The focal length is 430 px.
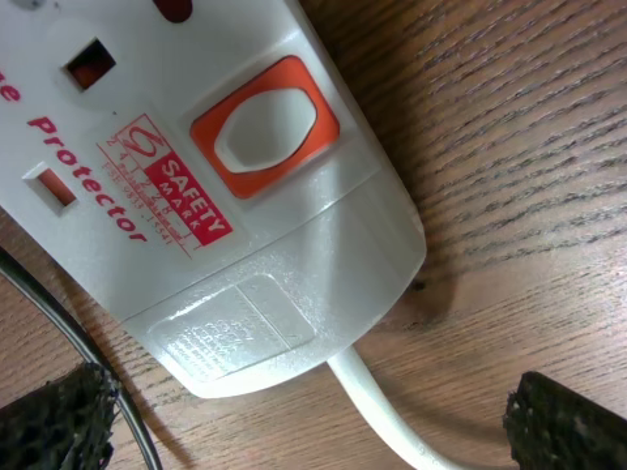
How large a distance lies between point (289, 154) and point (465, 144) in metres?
0.044

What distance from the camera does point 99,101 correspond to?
0.070 metres

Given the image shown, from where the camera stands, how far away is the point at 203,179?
76 mm

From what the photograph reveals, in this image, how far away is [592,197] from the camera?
9.8cm

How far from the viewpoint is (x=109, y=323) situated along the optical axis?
132mm

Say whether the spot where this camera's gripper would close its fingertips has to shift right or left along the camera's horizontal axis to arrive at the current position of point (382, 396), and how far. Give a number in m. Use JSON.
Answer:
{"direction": "right", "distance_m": 0.018}

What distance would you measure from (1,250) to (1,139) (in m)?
0.054

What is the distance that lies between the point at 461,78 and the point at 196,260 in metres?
0.067

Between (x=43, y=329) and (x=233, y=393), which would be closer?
(x=233, y=393)

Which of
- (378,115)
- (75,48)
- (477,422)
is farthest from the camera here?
(477,422)

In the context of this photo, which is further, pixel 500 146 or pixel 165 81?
pixel 500 146

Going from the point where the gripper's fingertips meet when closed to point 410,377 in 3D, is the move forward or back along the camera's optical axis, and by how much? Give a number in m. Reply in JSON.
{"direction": "forward", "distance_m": 0.035}

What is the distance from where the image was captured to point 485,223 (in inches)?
4.10

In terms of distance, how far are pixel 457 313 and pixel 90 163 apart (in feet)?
0.317

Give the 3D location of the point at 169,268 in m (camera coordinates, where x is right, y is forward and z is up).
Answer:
(-0.029, 0.084, -0.007)

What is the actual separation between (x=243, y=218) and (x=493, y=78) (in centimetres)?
6.0

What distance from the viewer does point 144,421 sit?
0.502 feet

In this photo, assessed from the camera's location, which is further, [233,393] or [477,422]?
[477,422]

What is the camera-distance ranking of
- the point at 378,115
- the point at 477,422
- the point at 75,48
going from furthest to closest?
1. the point at 477,422
2. the point at 378,115
3. the point at 75,48

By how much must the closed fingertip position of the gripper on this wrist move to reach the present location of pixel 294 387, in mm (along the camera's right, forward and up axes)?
(-6, 42, -15)

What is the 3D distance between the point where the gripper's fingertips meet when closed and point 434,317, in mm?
43

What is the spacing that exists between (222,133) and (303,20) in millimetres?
24

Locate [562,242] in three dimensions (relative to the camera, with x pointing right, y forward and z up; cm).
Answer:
(6.2, 10.5, -0.2)

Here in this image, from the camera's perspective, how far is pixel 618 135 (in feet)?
0.298

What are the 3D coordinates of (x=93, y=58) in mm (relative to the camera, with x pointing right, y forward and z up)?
(-35, 67, 28)

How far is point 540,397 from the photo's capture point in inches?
3.31

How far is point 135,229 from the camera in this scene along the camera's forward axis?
0.081 metres
